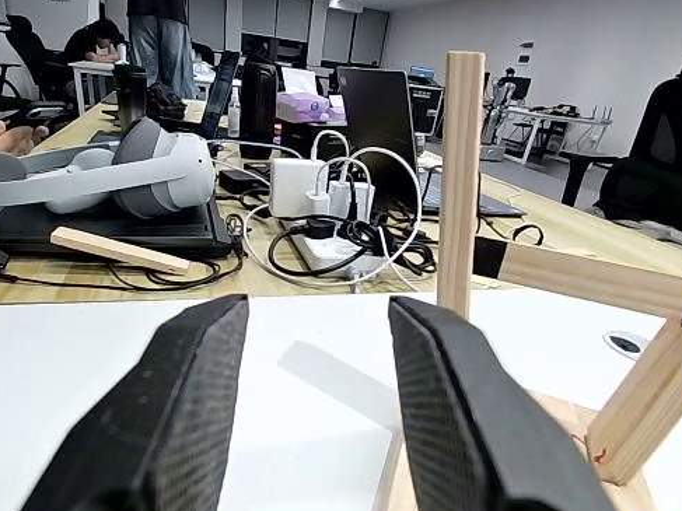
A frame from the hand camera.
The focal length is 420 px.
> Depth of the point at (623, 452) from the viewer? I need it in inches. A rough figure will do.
Roughly 9 in from the viewpoint.
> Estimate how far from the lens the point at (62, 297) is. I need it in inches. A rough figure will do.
It's 12 in away.
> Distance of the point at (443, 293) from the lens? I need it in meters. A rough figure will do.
Maybe 0.23 m.
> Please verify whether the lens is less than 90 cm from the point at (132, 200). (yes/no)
yes
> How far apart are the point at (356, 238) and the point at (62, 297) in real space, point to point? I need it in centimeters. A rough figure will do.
It's about 29 cm.
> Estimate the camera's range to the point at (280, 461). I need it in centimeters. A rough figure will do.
It's about 22 cm away.
